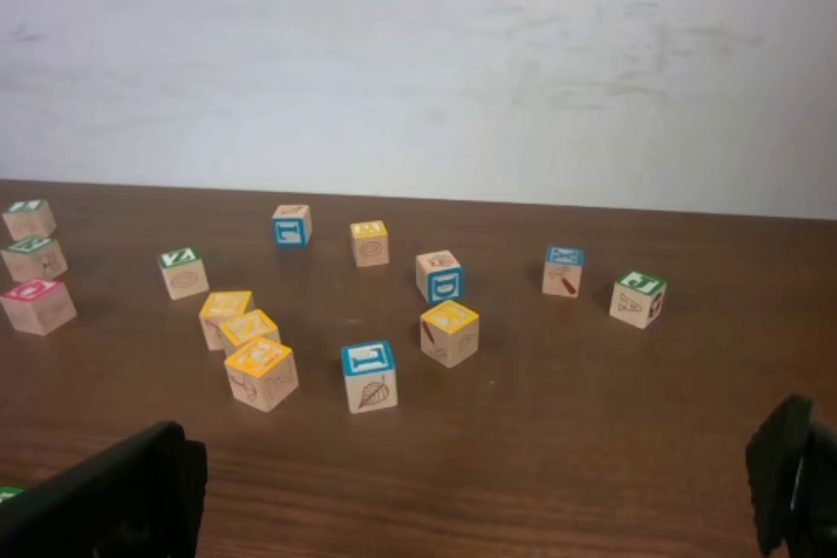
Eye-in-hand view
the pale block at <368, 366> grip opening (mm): 29
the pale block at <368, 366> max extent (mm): 42
